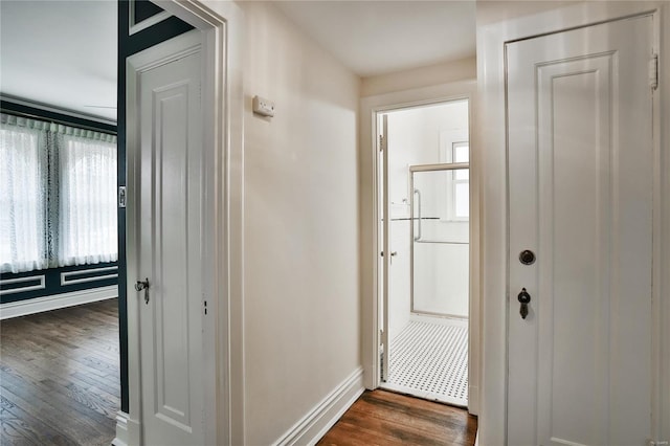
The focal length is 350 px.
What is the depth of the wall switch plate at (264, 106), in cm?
167.1
